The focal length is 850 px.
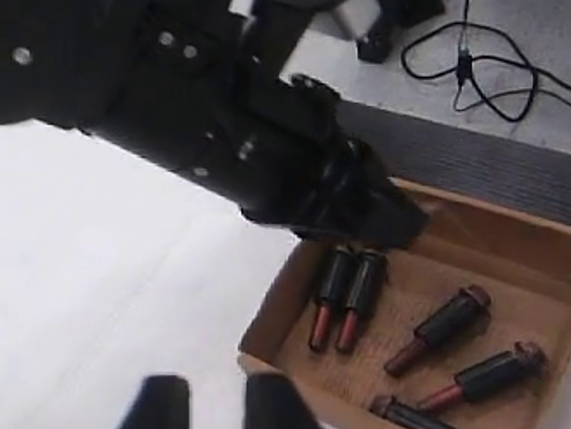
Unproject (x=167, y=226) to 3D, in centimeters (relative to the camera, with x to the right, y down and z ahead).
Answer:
(-8.6, 0.9, 61.1)

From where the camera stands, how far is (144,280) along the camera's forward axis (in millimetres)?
584

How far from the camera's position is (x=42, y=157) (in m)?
0.683

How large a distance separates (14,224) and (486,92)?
1.228 meters

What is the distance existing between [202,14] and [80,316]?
0.298 metres

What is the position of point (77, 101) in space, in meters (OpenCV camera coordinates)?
(-0.083, -0.045, 0.332)

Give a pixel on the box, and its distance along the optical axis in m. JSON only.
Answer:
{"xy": [526, 233], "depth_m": 0.518}

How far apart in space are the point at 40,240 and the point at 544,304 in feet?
1.157

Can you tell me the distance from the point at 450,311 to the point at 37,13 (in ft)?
0.998

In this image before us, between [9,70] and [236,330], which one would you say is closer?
[9,70]

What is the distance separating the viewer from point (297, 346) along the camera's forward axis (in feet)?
1.733

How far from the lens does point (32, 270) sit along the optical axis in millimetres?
608

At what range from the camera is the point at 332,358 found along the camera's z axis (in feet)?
1.704

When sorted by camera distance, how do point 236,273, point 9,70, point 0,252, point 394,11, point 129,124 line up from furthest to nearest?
point 394,11
point 0,252
point 236,273
point 129,124
point 9,70

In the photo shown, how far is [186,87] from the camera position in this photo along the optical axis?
346 millimetres

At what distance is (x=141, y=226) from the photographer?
0.616 meters

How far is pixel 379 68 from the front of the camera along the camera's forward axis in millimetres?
1771

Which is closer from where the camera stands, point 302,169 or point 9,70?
point 9,70
